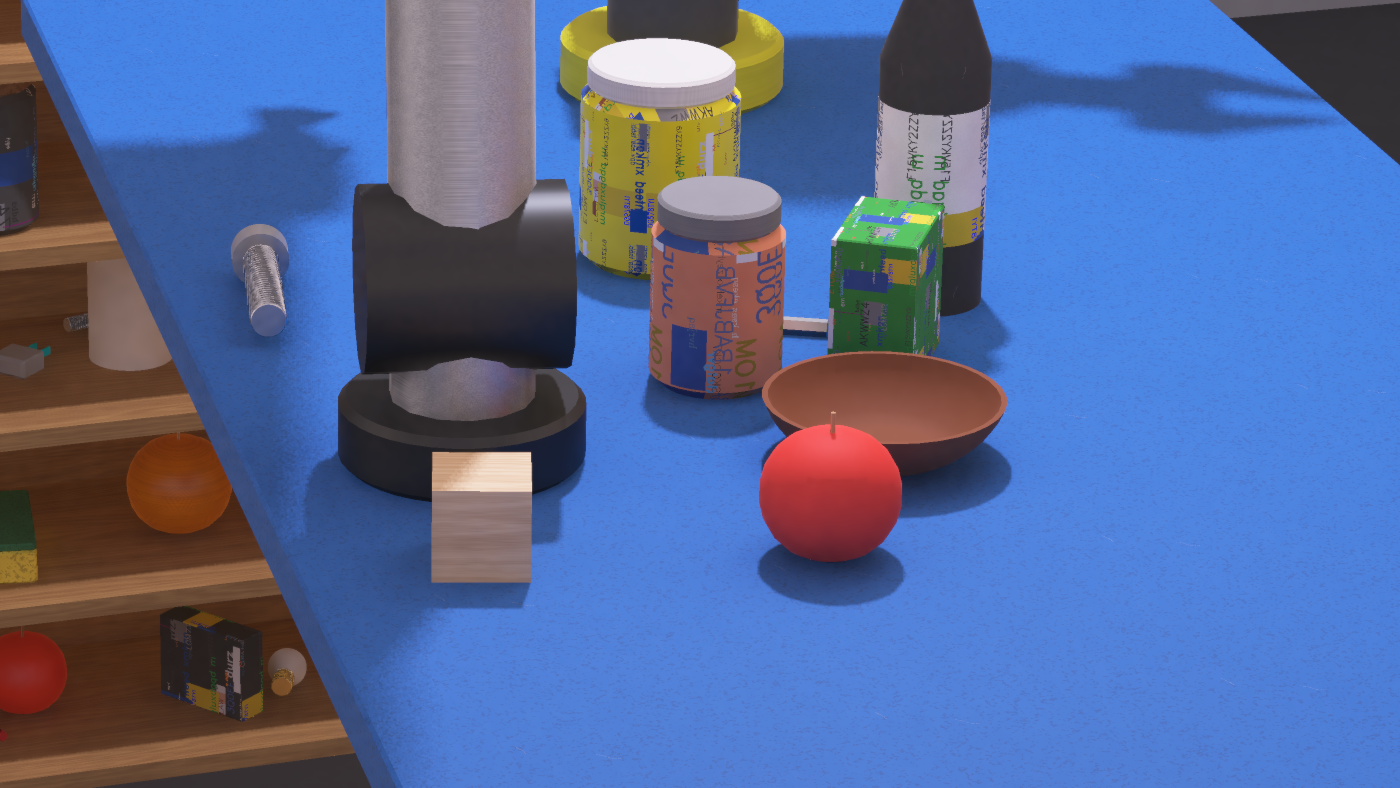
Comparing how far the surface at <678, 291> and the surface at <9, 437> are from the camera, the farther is the surface at <9, 437>.
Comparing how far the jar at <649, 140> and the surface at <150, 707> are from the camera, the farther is the surface at <150, 707>.
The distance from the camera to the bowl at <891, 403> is 264 cm.
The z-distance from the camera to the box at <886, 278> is 266 cm.
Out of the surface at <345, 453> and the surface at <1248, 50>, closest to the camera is the surface at <345, 453>.
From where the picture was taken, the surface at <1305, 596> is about 245 cm away.
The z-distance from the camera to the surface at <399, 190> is 252 cm.
